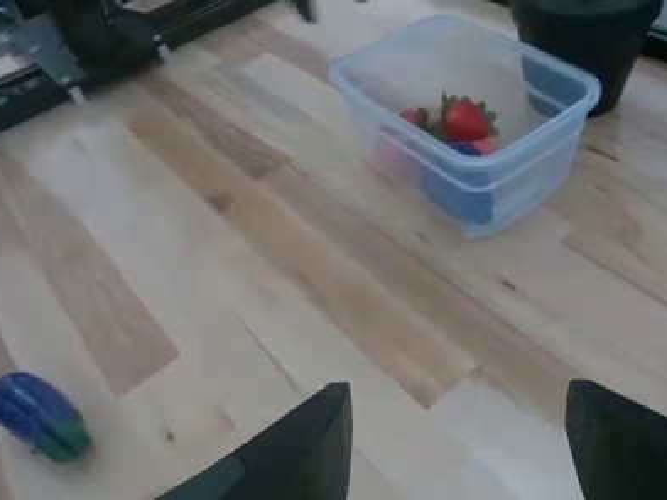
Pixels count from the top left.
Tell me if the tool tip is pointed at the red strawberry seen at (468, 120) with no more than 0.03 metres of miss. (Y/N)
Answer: N
